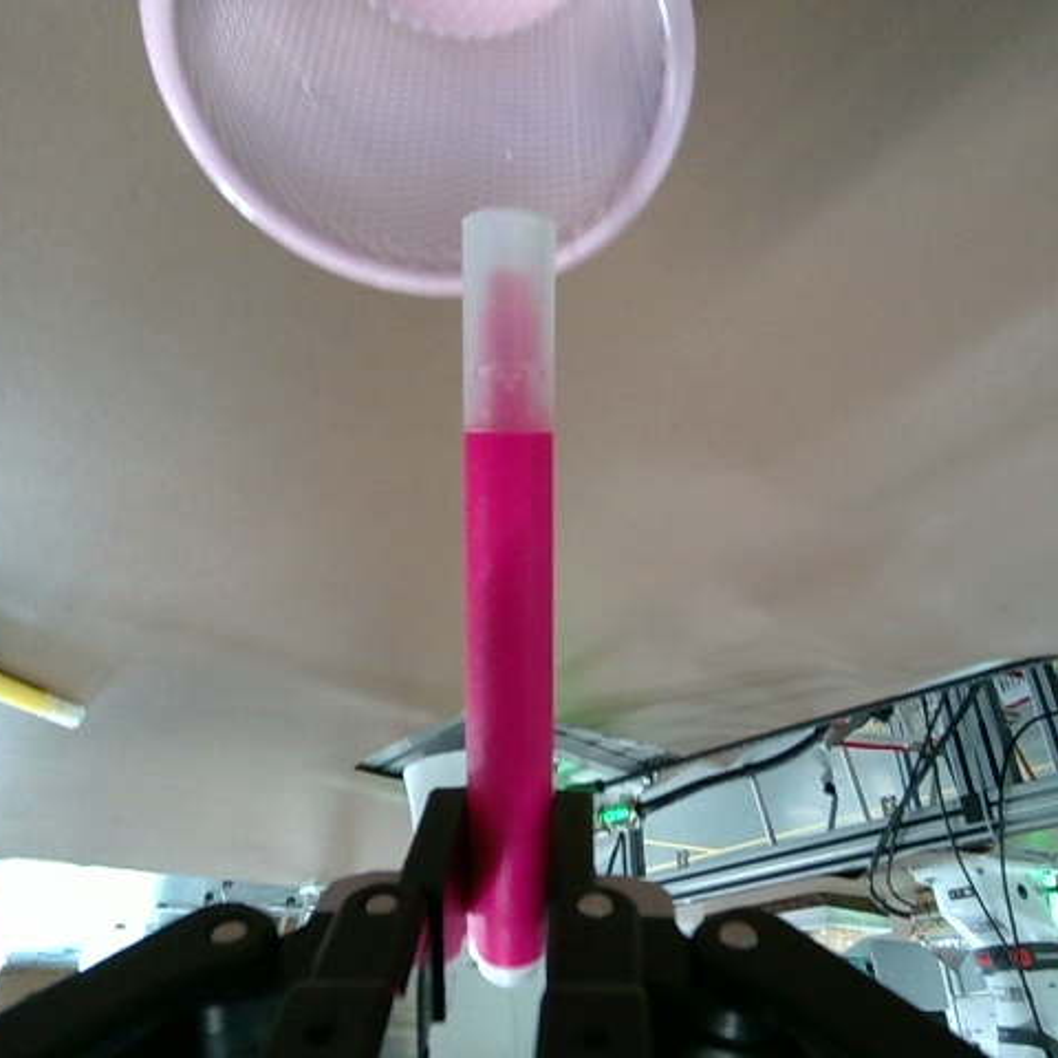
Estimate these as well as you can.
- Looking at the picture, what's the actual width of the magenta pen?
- 1.5 centimetres
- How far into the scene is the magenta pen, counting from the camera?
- 13.9 centimetres
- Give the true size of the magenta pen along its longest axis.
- 12.5 centimetres
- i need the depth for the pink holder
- 18.9 centimetres
